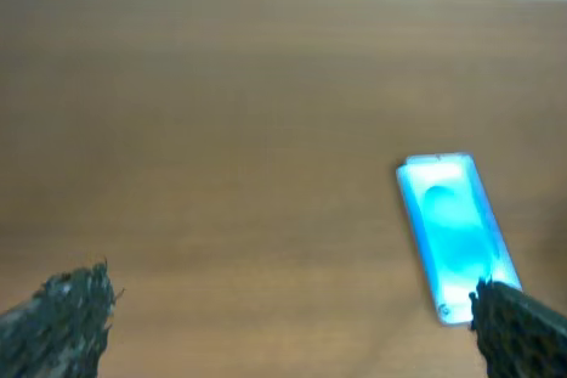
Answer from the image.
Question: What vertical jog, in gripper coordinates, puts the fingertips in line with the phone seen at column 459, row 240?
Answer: 15.7 cm down

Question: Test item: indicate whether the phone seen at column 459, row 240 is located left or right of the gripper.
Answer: right

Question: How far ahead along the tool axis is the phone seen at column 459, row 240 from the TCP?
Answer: 22.7 cm

